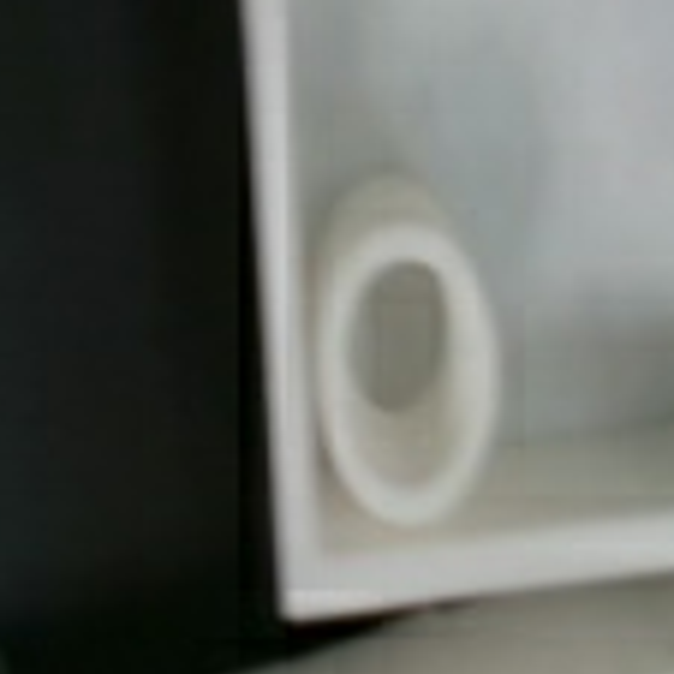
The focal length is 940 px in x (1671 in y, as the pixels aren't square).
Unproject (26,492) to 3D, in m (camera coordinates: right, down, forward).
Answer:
(-0.066, 0.018, 0.201)

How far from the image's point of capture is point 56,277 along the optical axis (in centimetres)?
19.4

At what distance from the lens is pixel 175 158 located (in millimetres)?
191

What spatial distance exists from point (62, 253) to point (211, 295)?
0.100ft

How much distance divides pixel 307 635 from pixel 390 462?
0.04m

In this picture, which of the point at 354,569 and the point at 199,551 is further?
the point at 199,551

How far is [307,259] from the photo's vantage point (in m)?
0.20

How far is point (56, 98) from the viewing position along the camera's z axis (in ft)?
0.62

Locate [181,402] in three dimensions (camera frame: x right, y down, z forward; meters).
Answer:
(-0.033, 0.008, 0.200)

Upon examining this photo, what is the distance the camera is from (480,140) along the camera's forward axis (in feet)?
0.64

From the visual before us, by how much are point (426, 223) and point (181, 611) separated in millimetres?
73

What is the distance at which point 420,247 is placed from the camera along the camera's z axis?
7.20 inches

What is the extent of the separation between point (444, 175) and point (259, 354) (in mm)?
44

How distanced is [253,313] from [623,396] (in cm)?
8.1

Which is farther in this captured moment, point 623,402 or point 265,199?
point 623,402

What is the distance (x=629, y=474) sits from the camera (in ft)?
0.65

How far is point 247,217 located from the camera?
19.5cm

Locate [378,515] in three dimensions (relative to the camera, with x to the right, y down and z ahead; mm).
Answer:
(8, 20, 188)

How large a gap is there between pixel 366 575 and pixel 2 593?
0.08m

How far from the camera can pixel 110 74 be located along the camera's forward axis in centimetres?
18.8

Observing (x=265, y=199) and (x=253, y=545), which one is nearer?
(x=265, y=199)
